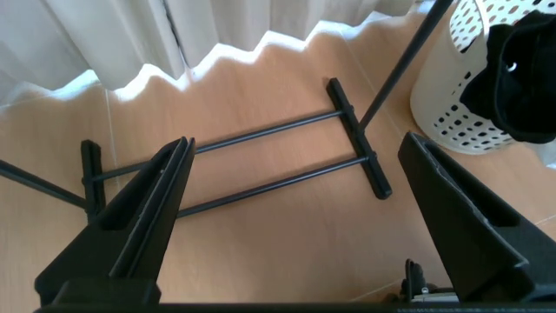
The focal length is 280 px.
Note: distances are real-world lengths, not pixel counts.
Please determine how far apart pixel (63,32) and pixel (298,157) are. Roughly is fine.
70 cm

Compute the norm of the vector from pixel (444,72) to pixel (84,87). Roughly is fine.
That's roughly 105 cm.

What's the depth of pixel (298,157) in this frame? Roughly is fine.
Roughly 84 cm.

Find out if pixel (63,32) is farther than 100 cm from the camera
Nope.

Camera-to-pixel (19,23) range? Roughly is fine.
Pixel (19,23) sits about 65 cm away.

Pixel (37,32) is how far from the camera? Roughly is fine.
Roughly 69 cm.

